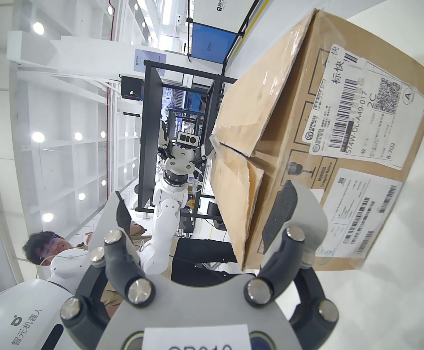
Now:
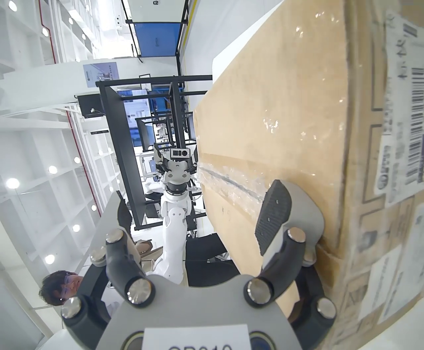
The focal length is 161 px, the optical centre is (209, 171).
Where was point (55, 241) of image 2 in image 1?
[59, 201]
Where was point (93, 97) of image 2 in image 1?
[136, 80]
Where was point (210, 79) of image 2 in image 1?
hidden
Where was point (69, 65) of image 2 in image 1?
[123, 45]
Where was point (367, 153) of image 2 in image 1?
moved
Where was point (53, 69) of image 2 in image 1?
[108, 44]
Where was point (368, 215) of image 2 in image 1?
moved
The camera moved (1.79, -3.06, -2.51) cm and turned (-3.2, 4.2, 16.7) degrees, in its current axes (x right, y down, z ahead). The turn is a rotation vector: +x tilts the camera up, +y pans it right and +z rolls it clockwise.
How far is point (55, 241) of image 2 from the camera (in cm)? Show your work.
Match in image 1: (59, 201)
Lens distortion: too large to triangulate
Estimated depth ≈ 318.4 cm
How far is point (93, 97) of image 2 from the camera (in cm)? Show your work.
Match in image 1: (136, 80)
Lens distortion: too large to triangulate
Estimated depth ≈ 299.4 cm
